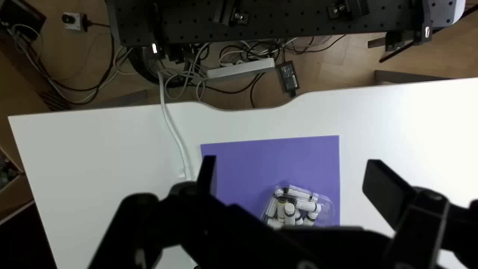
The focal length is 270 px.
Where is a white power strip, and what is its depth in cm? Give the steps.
Location: (263, 65)
Opposite edges: (207, 76), (274, 63)
Size in the image = sqrt((274 - 207)**2 + (76 - 63)**2) = 68 px
True size ~ 30.8 cm
Depth = focal length * true size / size in the image = 270 * 30.8 / 68 = 122.3 cm
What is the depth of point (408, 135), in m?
0.617
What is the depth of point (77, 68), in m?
1.383
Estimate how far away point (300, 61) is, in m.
1.305
